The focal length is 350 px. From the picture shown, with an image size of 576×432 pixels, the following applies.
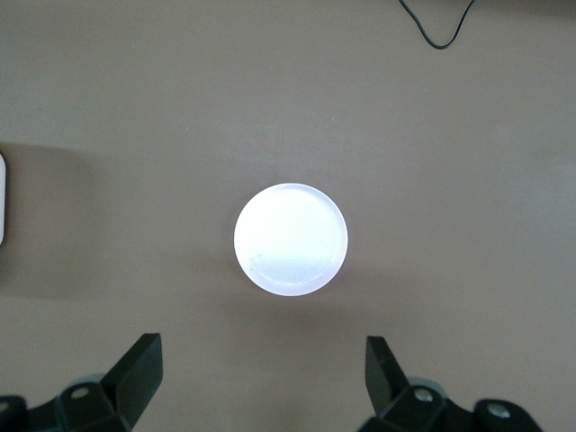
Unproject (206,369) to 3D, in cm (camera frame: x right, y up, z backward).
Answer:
(-14.4, -26.2, -59.7)

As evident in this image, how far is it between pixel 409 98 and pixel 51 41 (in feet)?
1.95

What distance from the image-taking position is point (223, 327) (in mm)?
593

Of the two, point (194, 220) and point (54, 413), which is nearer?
point (54, 413)

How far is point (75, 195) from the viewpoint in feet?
1.91

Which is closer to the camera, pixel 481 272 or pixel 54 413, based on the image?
pixel 54 413

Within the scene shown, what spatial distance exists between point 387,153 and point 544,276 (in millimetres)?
340

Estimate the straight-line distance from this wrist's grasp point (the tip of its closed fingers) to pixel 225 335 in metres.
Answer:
0.46

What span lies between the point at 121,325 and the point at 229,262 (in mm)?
219

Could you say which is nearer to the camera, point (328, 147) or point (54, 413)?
point (54, 413)

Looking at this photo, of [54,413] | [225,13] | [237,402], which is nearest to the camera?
[54,413]

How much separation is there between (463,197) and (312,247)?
265mm

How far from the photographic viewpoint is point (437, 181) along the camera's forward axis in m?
0.58

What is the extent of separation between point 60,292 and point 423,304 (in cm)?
62.0

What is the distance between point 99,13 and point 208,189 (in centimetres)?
33.6

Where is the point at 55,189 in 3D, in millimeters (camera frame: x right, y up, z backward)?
(-395, 47, -581)

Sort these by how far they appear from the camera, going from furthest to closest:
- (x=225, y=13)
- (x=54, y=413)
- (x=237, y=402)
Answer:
(x=237, y=402), (x=225, y=13), (x=54, y=413)

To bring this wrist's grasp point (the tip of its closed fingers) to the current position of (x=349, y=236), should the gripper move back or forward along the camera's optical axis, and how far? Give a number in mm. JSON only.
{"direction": "forward", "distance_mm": 419}

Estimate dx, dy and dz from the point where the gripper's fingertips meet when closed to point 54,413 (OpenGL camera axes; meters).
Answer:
(-0.057, 0.003, 0.065)

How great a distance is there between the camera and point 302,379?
23.52 inches

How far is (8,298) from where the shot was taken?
59.2 cm

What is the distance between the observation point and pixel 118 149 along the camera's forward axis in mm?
576

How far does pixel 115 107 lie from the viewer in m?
0.57

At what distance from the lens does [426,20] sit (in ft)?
1.84

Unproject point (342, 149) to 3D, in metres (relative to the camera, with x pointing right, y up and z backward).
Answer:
(0.086, 0.111, -0.574)

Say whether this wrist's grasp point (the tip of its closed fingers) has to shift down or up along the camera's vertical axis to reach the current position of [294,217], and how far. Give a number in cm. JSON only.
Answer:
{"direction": "up", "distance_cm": 6.0}

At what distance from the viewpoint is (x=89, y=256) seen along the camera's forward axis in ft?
1.93
